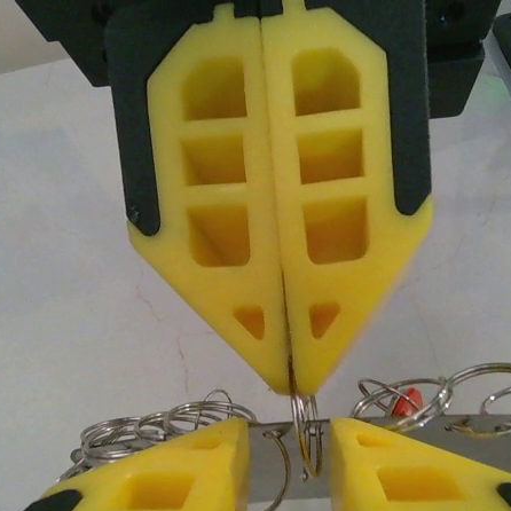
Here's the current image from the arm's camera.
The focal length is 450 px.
Input: Distance from the jaw tips to the keys seen at (x=510, y=406) along the approach axis?
Output: 8.7 centimeters
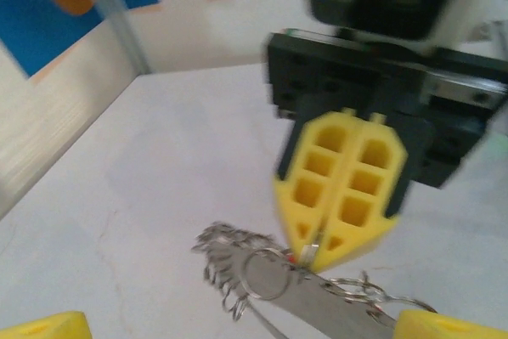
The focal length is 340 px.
Input: Distance from the jaw tips to the flat metal strip seen at (x=321, y=313) along the approach axis?
Output: 3.6 centimeters
